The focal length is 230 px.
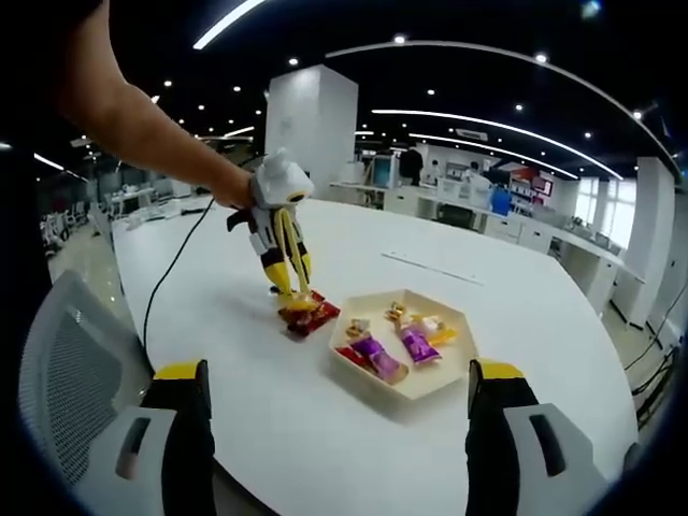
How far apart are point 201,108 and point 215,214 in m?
4.83

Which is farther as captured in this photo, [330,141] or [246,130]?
[246,130]

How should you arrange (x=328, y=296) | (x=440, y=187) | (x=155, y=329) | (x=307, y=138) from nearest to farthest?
(x=155, y=329) < (x=328, y=296) < (x=440, y=187) < (x=307, y=138)

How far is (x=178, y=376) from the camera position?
2.82 inches

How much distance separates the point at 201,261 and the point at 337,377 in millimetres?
470

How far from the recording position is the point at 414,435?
17.5cm

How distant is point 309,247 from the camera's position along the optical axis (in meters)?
0.64

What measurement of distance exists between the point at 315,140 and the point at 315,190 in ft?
2.25

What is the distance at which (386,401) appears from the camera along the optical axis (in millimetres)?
219

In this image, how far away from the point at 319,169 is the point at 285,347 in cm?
290.0

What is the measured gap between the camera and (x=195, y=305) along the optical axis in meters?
0.35

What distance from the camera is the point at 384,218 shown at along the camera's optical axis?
1.06 meters

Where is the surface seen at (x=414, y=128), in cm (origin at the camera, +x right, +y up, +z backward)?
(196.5, 361.5, -511.6)

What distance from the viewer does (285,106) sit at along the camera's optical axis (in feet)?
8.64

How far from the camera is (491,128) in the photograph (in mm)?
3927

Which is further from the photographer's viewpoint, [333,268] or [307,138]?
[307,138]

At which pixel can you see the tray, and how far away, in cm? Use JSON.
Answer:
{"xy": [414, 389], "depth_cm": 22.7}

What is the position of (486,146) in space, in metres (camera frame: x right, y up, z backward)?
(4.008, 3.209, -4.728)
